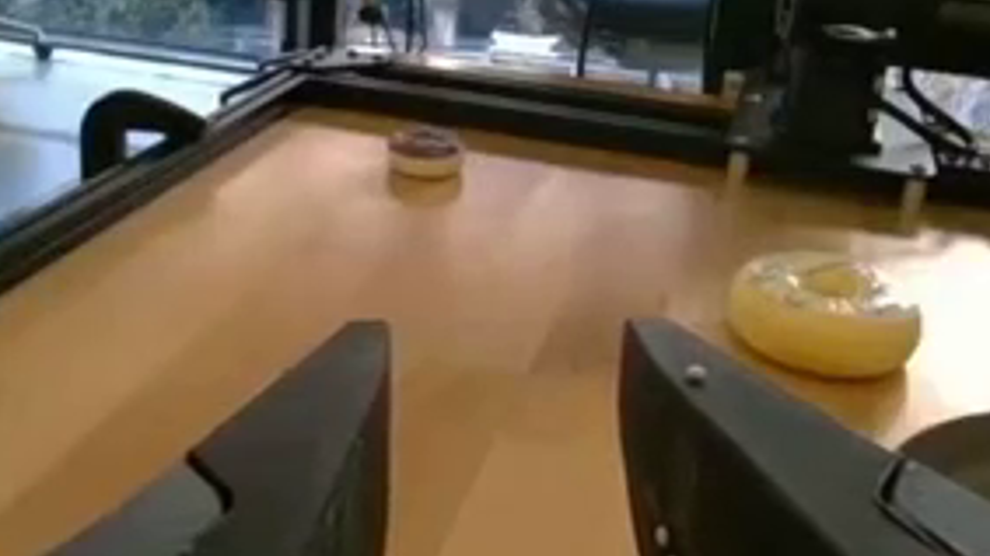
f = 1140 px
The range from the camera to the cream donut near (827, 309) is 48.7 centimetres.
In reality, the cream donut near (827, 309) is 8.0 centimetres wide.
